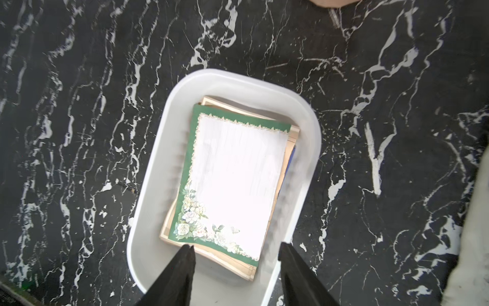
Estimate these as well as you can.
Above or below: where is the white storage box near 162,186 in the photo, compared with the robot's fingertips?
above
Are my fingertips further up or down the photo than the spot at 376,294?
up
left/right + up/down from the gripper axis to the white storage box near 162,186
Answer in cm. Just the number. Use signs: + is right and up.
-9.3, -3.7
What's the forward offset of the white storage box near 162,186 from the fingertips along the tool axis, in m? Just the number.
0.107
